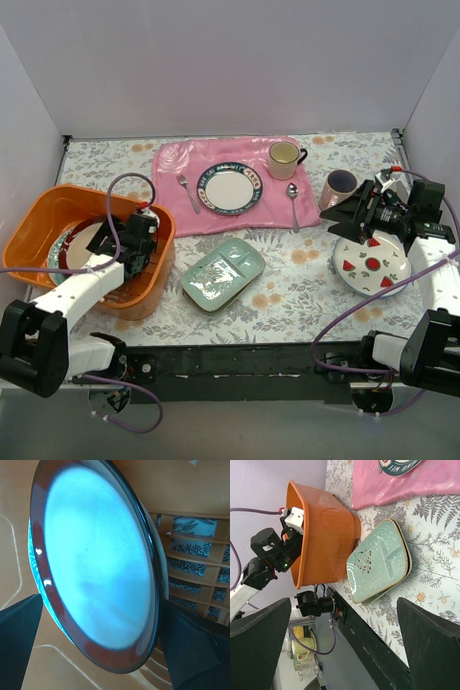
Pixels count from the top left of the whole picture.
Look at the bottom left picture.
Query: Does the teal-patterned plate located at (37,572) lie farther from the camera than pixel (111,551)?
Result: Yep.
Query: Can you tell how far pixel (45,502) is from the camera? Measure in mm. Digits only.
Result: 185
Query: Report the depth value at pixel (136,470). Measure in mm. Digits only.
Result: 156
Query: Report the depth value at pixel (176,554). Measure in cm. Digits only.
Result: 15.9
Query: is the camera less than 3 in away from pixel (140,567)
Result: Nope.
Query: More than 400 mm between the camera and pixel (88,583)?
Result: Nope.
